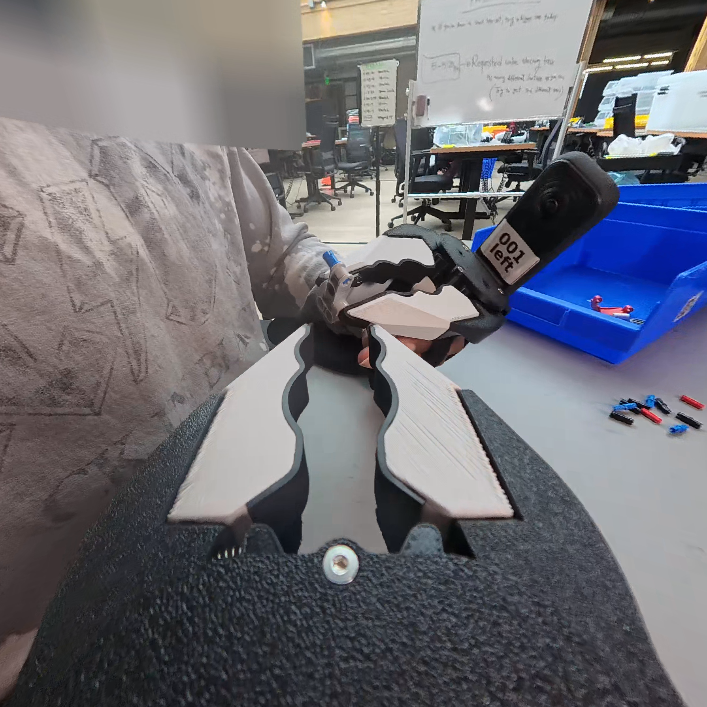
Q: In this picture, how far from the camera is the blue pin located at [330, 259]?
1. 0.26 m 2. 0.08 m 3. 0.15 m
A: 3. 0.15 m
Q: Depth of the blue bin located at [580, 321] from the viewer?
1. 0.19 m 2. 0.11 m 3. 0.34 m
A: 3. 0.34 m
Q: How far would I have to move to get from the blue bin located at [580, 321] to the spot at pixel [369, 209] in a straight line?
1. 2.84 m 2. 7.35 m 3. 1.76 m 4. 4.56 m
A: 4. 4.56 m
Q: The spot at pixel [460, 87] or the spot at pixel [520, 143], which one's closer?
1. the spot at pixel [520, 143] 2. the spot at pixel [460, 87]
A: 2. the spot at pixel [460, 87]
